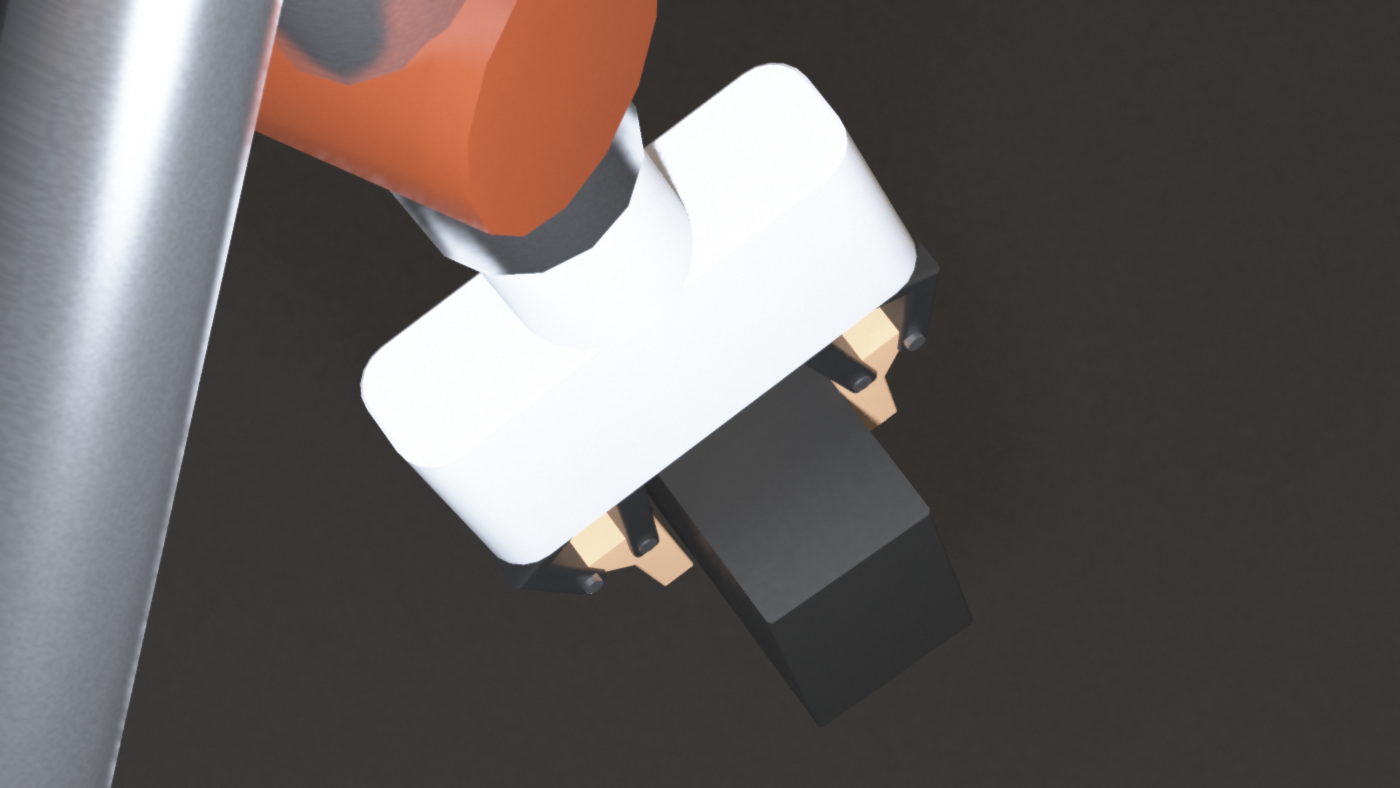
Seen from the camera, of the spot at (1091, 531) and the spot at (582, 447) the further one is the spot at (1091, 531).
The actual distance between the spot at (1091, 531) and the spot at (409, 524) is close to 23.9 cm.
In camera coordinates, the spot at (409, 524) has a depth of 163.3 cm.
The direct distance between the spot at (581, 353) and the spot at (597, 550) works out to 9.7 cm.
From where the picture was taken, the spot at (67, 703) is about 82.0 cm away.
